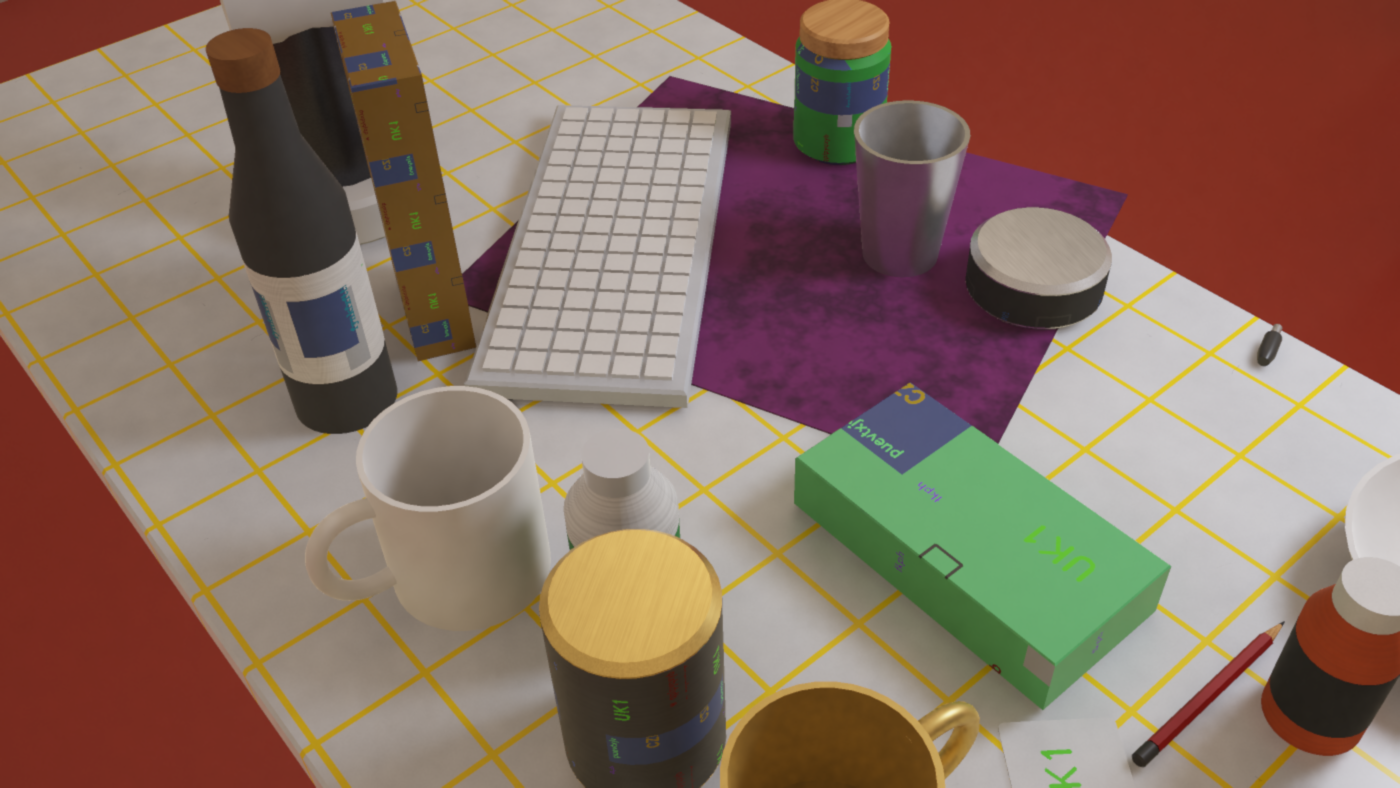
What's the range from the camera to point (466,337) in centimetres? Roughly is fine. Say it as you would aloud. seventy-nine centimetres
What's the range from the camera to the mug at (844,741) in centimetres? Roughly is fine. Say it as you would aloud. fifty-five centimetres
What's the range from the camera to the box at (405,175) in centimetres? Roughly is fine. Say it as you would aloud. seventy centimetres
What's the range from the camera to the jar at (838,76) in centimetres? Roughly is fine. Say it as you would aloud. eighty-seven centimetres
